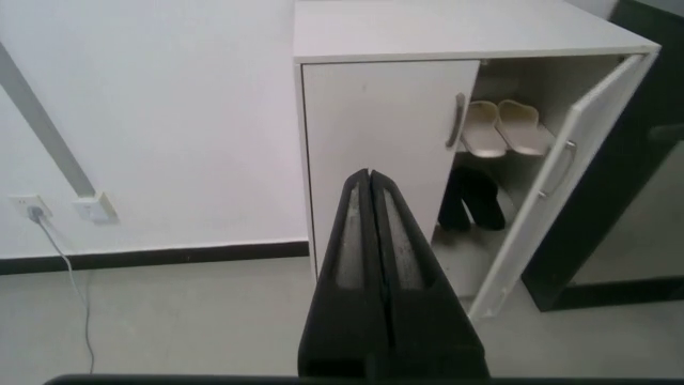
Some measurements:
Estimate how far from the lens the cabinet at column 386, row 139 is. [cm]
60.1 cm
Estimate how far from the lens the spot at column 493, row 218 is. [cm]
89.0 cm
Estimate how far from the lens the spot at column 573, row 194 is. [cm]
93.2 cm
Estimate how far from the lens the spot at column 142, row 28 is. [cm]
73.5 cm
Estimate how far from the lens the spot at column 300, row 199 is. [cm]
110.2 cm
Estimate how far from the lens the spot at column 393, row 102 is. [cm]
55.2 cm
